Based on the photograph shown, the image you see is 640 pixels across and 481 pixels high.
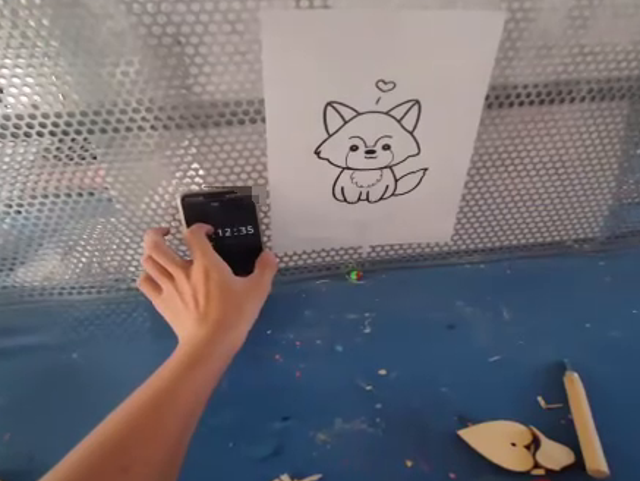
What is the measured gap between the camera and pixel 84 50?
0.478 metres

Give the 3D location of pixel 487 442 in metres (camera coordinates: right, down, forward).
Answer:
(0.113, 0.183, 0.314)

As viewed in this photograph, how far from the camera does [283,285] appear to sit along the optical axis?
548 millimetres

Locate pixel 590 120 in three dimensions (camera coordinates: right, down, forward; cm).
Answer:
(28.3, -16.6, 51.5)

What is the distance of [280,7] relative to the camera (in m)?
0.388

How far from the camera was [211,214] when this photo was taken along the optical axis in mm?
471

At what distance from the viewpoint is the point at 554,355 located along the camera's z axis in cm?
40.9

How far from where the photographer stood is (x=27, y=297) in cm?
52.4

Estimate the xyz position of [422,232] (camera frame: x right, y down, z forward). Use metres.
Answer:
(0.116, -0.011, 0.548)

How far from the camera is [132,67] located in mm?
469

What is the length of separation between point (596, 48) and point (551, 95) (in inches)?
2.43

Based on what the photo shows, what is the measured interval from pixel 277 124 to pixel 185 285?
0.212 m

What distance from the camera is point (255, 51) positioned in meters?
0.405

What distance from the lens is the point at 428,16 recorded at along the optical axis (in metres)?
0.412

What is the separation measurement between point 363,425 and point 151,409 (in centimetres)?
16.1
